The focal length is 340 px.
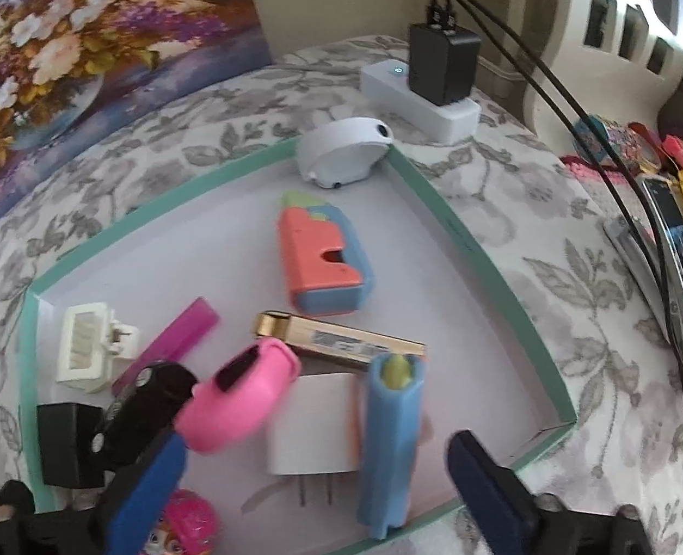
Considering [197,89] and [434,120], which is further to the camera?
[197,89]

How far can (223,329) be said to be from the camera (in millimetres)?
180

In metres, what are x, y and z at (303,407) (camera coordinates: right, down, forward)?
(-0.015, 0.053, 0.129)

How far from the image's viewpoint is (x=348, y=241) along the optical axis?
0.563 feet

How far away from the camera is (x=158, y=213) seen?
209 mm

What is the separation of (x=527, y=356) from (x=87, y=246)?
0.290 m

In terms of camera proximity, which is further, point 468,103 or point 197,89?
point 197,89

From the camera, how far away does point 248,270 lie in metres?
0.199

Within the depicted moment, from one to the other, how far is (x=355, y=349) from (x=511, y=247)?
0.131 m

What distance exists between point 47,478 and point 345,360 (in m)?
0.192

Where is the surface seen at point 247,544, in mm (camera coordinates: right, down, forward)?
(-44, 129, 120)

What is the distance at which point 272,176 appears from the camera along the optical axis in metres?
0.232

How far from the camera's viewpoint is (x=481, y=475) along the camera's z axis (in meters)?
0.077

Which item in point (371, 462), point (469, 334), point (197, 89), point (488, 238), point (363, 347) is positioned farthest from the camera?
point (197, 89)

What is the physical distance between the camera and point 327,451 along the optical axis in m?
0.120

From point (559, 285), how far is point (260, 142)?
0.257 meters

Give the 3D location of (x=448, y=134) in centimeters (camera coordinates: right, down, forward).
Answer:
(8.9, -12.1, 25.1)

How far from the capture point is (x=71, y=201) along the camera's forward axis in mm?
273

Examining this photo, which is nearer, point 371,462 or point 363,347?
point 371,462

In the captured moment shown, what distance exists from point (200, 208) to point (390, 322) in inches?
6.09

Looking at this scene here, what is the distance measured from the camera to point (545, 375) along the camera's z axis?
13.7cm

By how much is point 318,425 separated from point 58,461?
0.509 ft

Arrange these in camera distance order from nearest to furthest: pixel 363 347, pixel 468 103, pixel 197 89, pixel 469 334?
pixel 363 347 → pixel 469 334 → pixel 468 103 → pixel 197 89
